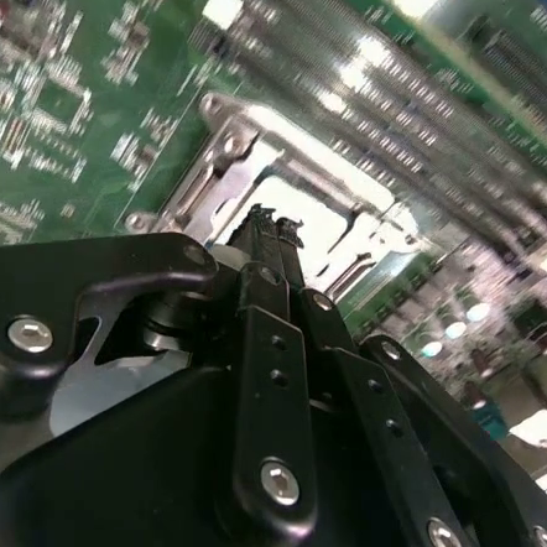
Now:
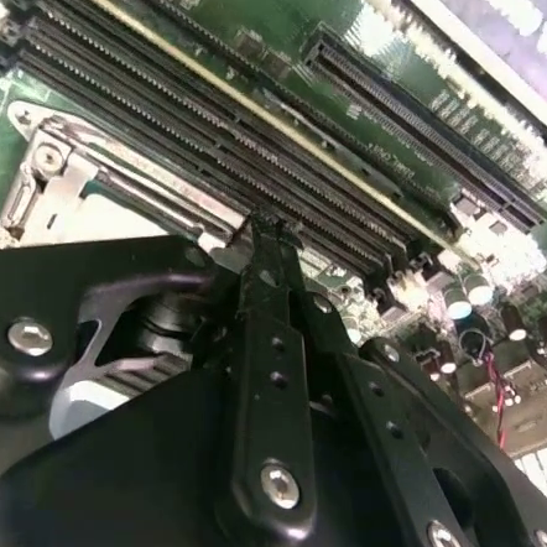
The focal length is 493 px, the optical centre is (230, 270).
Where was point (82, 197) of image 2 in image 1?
[257, 182]
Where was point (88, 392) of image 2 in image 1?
hidden
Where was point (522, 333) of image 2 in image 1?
out of view
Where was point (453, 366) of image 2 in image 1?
out of view
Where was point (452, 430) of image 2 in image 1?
on the gripper
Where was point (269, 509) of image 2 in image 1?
on the gripper
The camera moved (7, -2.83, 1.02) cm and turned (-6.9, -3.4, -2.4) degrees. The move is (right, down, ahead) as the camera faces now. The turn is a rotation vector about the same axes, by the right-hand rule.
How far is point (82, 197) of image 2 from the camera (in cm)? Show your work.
In image 1: (257, 182)
Lens distortion: small
Without the rotation = (257, 182) rotated by (6.9, 3.4, 2.4) degrees = (293, 120)
Parallax in x = 293 - 82 = 211 px
Pixels from centre = 293 - 230 = 63 px
Depth = (focal length × move right - pixels from centre × move ahead) / parallax = (493 × 7 - 63 × 1.02) / 211 = (3451 - 64.26) / 211 = 3386.74 / 211 = 16.1 cm
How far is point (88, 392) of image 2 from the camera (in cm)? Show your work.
In image 1: hidden, so can't triangulate
Depth by eye ≈ 24.0 cm
